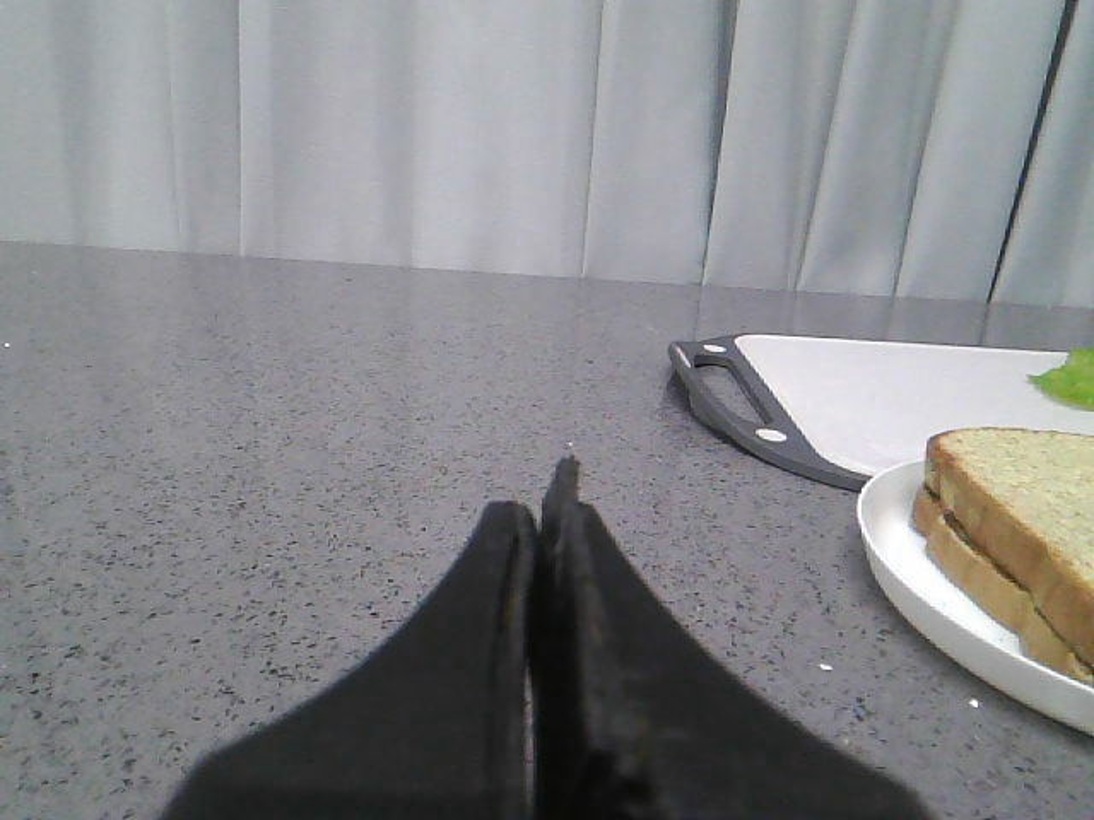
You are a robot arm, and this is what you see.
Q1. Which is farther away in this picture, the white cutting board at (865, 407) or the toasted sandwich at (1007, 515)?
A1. The white cutting board.

